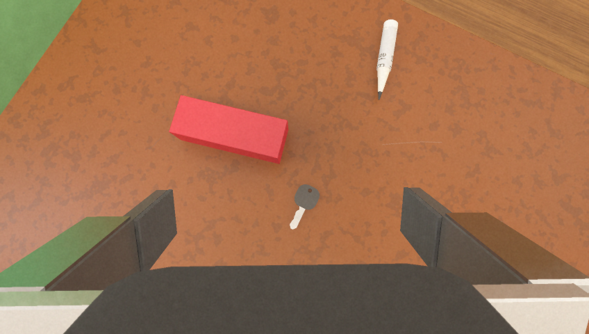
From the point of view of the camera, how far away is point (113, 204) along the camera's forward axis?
324 mm

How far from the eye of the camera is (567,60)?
130.6cm

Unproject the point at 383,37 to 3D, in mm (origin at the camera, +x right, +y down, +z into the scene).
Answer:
(94, -136, 340)

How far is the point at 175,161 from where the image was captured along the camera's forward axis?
1.086ft

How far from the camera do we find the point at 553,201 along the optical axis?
0.322 m

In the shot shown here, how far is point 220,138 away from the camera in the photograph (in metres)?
0.300

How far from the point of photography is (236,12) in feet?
1.173

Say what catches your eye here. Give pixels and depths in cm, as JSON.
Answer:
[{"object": "block", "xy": [230, 129], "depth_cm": 30.2}, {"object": "marker", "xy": [386, 53], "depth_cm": 33.2}, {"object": "key", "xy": [304, 202], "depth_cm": 31.9}]

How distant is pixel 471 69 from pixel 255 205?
27.2cm

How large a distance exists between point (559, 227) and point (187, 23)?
44.1cm

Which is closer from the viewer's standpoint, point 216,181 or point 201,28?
point 216,181

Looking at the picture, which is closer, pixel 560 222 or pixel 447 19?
pixel 560 222

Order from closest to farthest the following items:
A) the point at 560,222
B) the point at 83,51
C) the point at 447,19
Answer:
the point at 560,222
the point at 83,51
the point at 447,19

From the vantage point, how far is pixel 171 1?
1.182 ft

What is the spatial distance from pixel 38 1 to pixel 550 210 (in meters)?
0.740

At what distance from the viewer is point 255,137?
0.985 ft

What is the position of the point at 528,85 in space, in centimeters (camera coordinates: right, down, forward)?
(24.9, -8.7, 34.1)

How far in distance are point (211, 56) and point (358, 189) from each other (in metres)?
0.213
